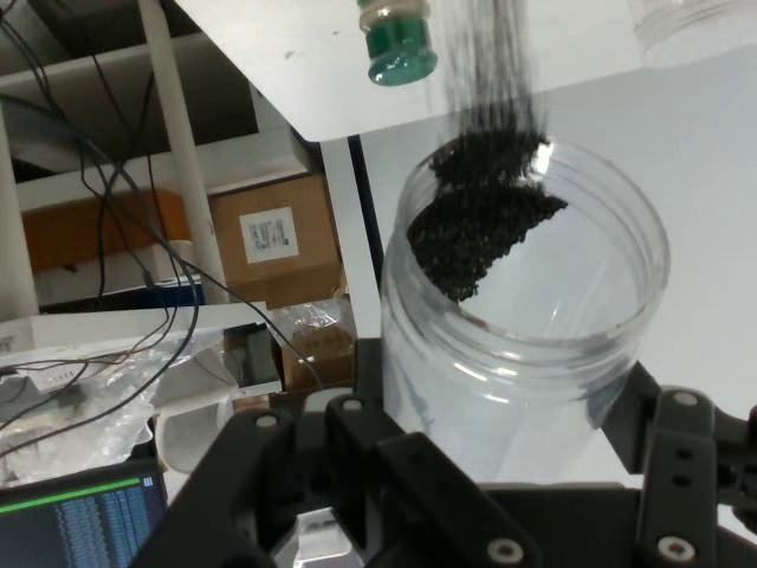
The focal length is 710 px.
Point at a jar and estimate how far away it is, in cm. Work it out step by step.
Location: (403, 58)
Edge pixels: (367, 44), (428, 35)
Apparent span = √((428 − 367)² + (44 − 35)²) = 62 px
Actual span ≈ 3.1 cm
Distance = focal length × actual span / apparent span = 710 × 3.1 / 62 = 35.5 cm
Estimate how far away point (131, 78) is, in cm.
127.1
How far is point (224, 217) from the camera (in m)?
1.303
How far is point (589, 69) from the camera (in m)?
0.780
